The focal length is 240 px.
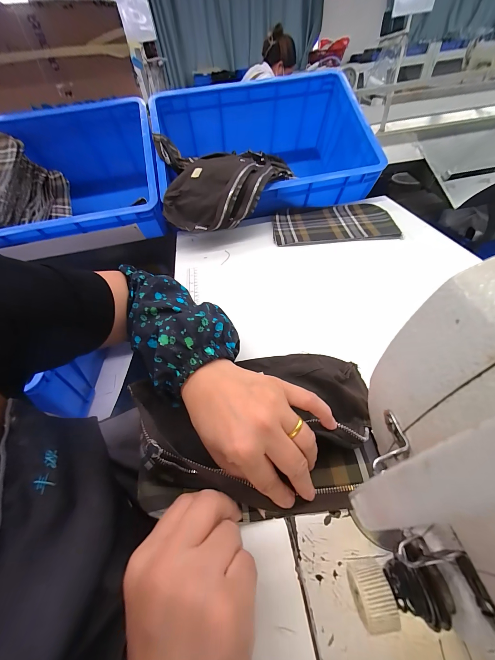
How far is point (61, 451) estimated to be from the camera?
0.265m

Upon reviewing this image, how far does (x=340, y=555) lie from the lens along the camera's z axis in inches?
7.61

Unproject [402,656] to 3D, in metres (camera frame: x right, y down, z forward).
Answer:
(0.102, 0.214, 0.159)

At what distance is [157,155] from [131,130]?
0.172 meters

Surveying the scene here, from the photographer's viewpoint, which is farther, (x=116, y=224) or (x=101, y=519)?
(x=116, y=224)

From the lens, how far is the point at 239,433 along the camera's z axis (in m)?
0.179

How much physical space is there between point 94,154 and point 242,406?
0.837 m

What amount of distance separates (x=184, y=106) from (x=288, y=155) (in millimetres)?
367

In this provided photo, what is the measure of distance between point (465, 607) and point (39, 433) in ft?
1.069

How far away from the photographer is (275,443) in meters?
0.183

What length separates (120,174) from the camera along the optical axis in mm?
702

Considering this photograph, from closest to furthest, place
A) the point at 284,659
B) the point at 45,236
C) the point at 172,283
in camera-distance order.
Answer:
the point at 284,659 → the point at 172,283 → the point at 45,236

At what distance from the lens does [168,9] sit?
5.356 ft

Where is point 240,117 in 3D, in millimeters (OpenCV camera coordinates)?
(-18, -609, 686)

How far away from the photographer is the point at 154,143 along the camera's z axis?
0.539 meters

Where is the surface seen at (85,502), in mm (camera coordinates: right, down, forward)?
(-184, 196, 275)

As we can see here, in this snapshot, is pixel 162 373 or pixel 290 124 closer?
pixel 162 373

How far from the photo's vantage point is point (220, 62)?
1875mm

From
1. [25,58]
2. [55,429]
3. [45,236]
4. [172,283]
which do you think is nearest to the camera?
[55,429]

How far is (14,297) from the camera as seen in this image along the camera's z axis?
0.809 ft

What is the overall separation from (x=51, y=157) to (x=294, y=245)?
28.48 inches

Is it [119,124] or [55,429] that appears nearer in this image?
[55,429]

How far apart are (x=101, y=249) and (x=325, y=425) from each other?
2.028 feet
